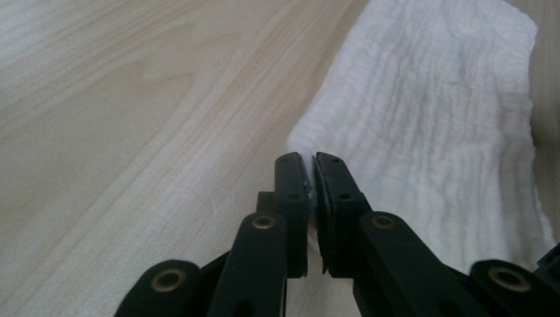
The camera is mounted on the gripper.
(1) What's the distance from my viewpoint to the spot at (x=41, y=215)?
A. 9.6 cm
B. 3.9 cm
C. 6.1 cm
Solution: A
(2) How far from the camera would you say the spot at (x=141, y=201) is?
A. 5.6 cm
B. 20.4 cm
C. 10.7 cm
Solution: C
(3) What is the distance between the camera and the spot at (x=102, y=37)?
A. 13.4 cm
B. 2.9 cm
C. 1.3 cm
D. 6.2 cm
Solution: A
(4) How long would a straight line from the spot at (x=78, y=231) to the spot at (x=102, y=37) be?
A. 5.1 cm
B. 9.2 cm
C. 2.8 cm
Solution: B
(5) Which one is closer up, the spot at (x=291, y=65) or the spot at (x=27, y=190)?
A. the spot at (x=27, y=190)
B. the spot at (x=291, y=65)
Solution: A
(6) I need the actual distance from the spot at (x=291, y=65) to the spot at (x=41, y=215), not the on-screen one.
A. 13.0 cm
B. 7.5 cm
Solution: A
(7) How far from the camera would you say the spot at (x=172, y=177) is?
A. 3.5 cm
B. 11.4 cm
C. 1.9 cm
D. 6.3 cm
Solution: B
